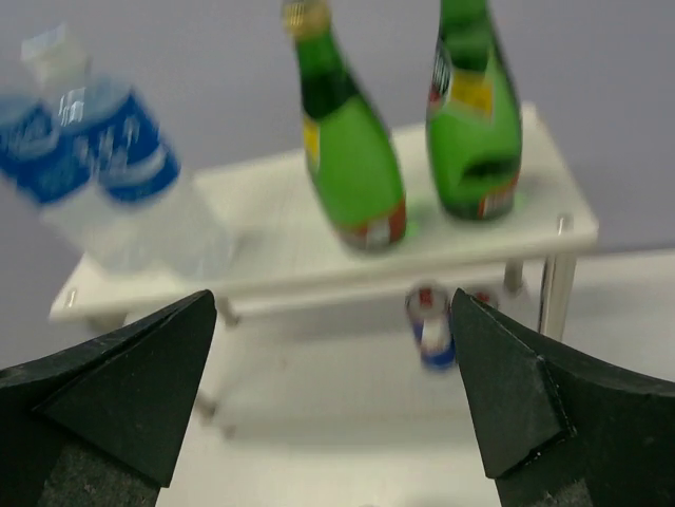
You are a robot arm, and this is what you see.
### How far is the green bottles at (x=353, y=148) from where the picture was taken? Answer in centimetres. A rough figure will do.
Roughly 27 cm.

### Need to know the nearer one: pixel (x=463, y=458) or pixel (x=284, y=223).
Pixel (x=284, y=223).

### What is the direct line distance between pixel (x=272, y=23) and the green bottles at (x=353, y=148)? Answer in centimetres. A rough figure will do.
Roughly 29 cm.

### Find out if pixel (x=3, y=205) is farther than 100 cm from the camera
No.

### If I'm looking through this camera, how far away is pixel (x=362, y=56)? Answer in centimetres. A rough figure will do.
Roughly 48 cm.

